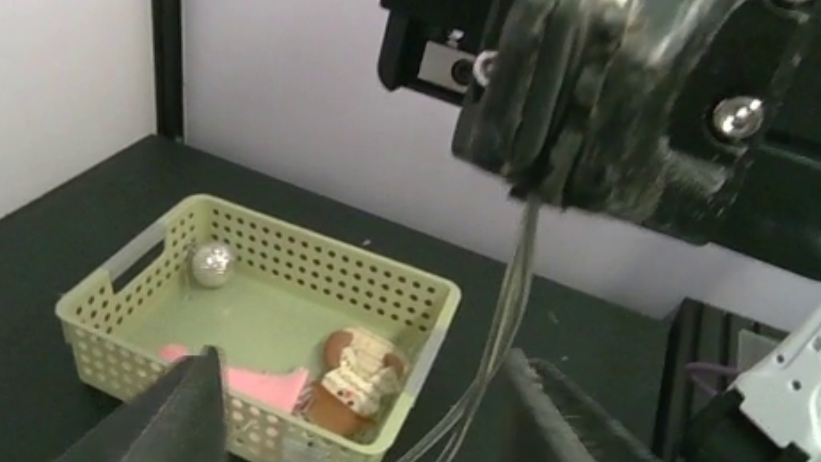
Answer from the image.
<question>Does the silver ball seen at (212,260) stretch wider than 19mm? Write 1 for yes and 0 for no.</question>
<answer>1</answer>
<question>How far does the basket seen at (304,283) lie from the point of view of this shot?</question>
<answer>approximately 715mm</answer>
